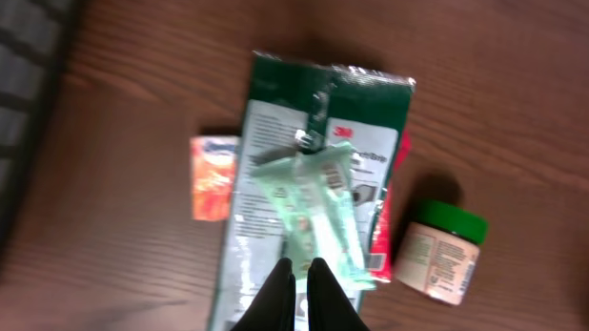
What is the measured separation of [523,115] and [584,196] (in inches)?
5.17

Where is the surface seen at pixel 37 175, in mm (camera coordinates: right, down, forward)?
(-228, 9, 274)

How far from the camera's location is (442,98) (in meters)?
0.342

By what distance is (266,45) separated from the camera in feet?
1.015

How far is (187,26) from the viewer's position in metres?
0.297

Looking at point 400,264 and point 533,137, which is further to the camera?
point 533,137

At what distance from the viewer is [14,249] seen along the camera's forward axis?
0.888 ft

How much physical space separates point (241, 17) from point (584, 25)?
420mm

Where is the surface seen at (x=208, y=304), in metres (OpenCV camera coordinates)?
(-0.083, 0.134, 0.298)

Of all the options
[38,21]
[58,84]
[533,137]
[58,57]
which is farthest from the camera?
[533,137]

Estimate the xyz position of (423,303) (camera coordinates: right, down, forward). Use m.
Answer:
(0.142, 0.152, 0.337)

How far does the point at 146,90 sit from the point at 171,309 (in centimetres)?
20.8

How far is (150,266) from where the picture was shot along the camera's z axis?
0.290 metres

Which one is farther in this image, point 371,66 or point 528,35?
point 528,35

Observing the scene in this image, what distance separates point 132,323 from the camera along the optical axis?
287mm

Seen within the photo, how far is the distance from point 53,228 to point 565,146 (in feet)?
1.841

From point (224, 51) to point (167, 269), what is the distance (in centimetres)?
21.6

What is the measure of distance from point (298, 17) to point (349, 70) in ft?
0.312

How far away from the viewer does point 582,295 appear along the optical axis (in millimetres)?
373

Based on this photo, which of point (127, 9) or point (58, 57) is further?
point (127, 9)

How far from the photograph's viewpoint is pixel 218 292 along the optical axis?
0.279m

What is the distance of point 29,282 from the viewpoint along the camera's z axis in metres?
0.273

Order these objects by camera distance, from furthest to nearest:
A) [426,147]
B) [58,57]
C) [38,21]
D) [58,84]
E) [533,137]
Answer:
[533,137] → [426,147] → [58,84] → [58,57] → [38,21]
